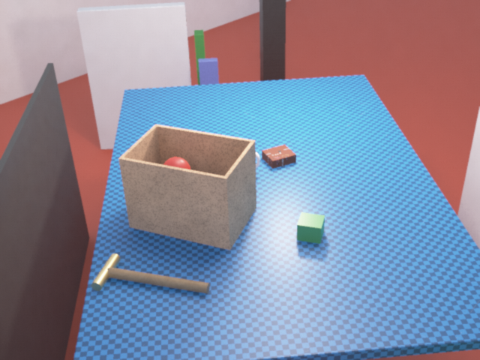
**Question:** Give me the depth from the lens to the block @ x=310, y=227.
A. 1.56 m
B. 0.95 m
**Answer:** A. 1.56 m

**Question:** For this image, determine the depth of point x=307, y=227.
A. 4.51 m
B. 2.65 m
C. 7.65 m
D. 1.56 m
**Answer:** D. 1.56 m

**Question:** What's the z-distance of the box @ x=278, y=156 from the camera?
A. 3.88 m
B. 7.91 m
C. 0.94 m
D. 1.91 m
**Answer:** D. 1.91 m

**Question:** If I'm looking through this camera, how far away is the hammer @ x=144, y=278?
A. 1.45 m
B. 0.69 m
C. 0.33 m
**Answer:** A. 1.45 m

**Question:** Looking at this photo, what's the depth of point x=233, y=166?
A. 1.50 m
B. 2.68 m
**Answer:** A. 1.50 m

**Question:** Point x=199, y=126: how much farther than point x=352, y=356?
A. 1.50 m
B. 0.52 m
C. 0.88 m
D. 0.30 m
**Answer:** C. 0.88 m

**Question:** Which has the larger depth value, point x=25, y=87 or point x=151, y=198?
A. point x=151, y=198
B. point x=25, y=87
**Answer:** B. point x=25, y=87

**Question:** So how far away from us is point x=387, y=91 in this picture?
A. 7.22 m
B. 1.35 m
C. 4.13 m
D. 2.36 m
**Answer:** C. 4.13 m

